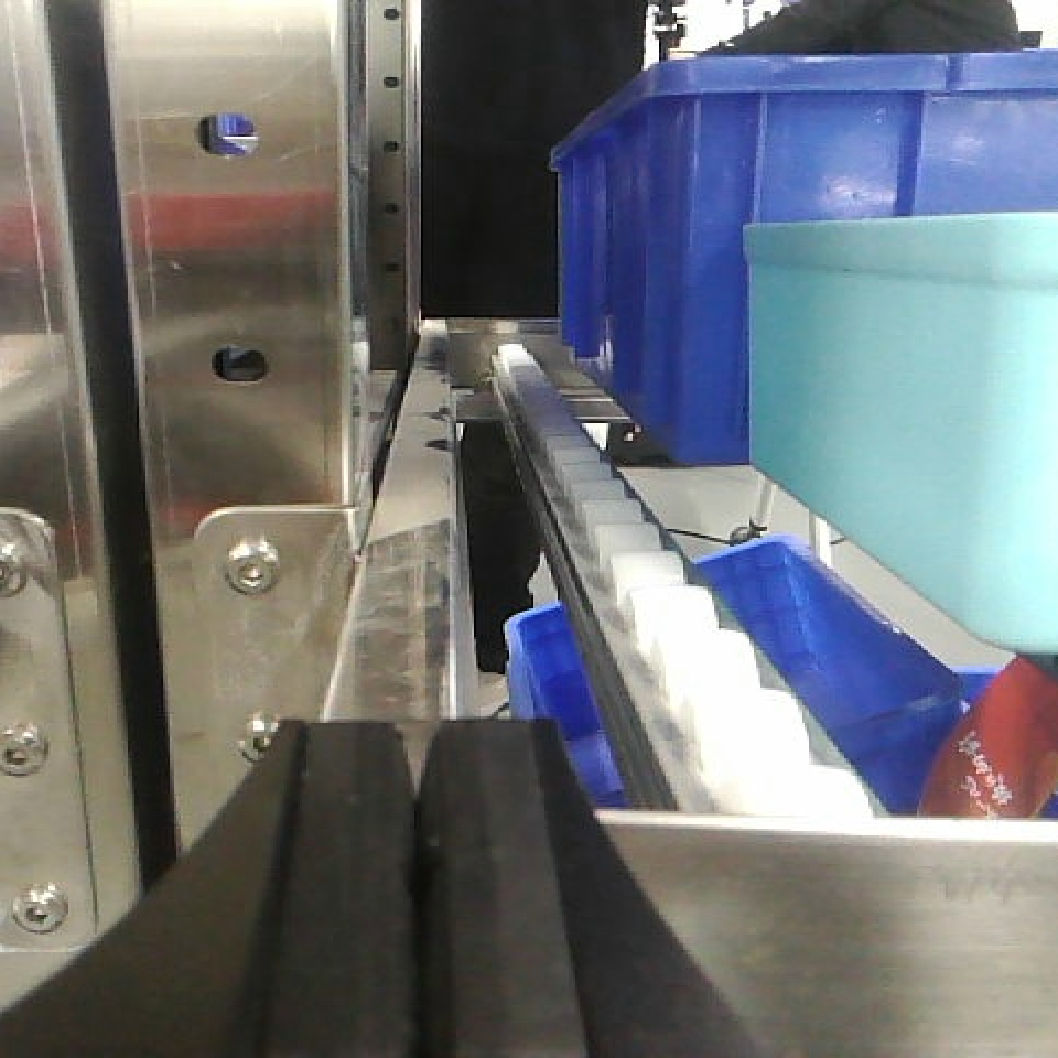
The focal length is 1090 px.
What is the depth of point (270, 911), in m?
0.080
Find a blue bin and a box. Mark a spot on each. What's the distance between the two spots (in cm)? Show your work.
Blue bin: at (713, 144), depth ≈ 45.4 cm
Box: at (937, 391), depth ≈ 29.0 cm
Difference in the image plane ≈ 11.6 cm
Depth difference = 45.4 - 29.0 = 16.4 cm
Straight-line distance = sqrt(difference in the image plane^2 + depth difference^2) = sqrt(11.6^2 + 16.4^2) = 20.1 cm
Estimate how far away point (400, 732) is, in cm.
11.0
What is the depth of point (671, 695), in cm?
26.9
